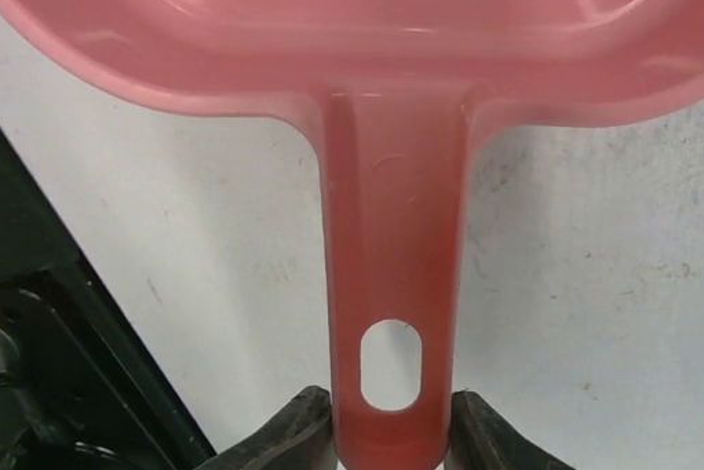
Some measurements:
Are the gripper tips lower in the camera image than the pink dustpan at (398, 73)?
Yes.
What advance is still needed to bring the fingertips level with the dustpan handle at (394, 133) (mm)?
12 mm forward.
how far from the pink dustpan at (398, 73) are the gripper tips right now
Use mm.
That's about 76 mm.
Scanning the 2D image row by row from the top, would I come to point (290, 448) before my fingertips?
No.
